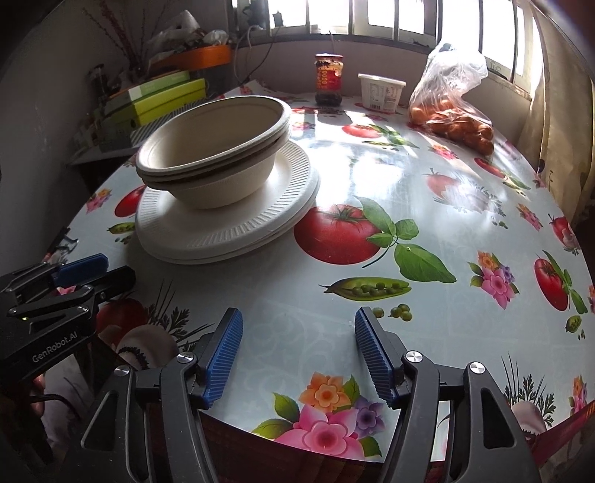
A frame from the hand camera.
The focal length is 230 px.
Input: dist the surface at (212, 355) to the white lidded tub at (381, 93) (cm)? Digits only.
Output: 57.3
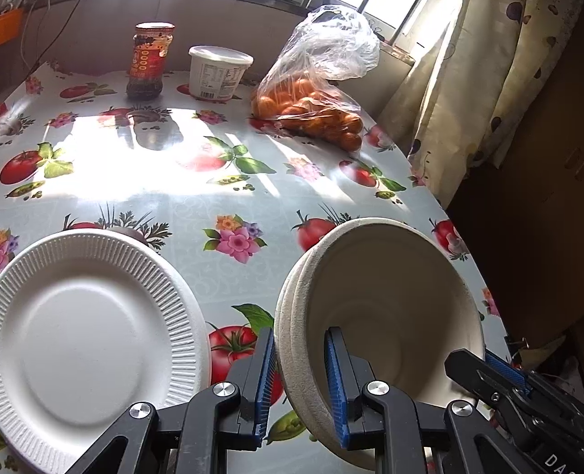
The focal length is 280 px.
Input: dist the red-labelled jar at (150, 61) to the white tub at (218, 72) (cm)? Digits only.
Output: 12.0
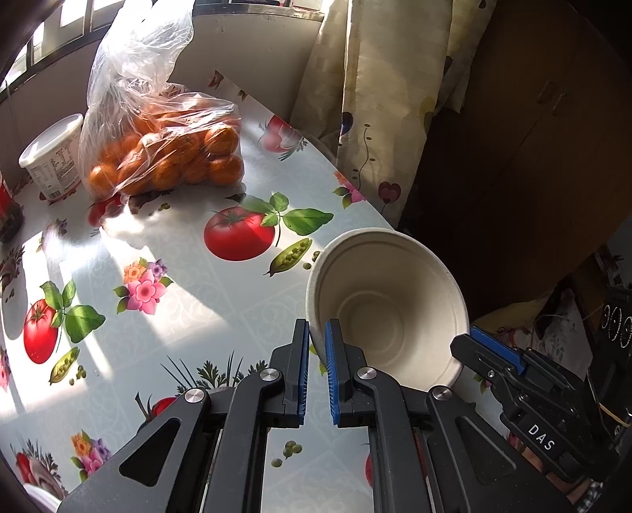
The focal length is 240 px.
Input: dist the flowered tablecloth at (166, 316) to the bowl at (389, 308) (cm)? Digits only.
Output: 18.3
